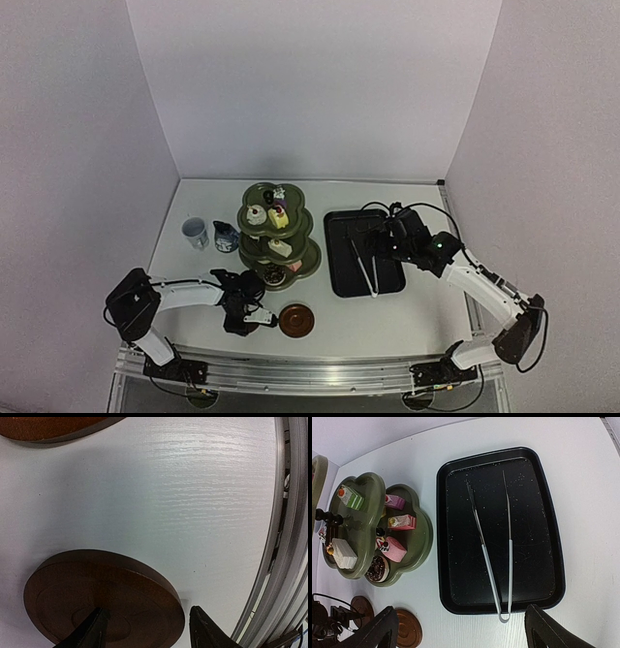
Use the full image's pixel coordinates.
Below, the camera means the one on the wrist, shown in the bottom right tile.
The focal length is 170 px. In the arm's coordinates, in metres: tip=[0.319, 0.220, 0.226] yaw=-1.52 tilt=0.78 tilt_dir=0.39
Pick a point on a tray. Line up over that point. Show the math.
Tray: pixel (538, 513)
Going straight down, the gripper lands at: (499, 587)
Offset right in the image ≈ 0.090 m
Offset up in the image ≈ 0.141 m
Image right, in the arm's axes = (cos(yaw), sin(yaw)) = (cos(-1.52), sin(-1.52)) = (0.051, -0.999)
Image up, in the arm's axes = (-sin(yaw), cos(yaw)) = (0.999, 0.051)
Move = offset right × image right + offset up × image up = 0.090 × (0.051, -0.999) + 0.141 × (0.999, 0.051) = (0.145, -0.083) m
Goal = tip + move = (0.319, 0.220) + (0.145, -0.083) = (0.464, 0.137) m
Distance to move = √(0.145² + (-0.083)²) = 0.167 m
Lined up to begin with (within 0.02 m)? 0.167 ≥ 0.02, so no
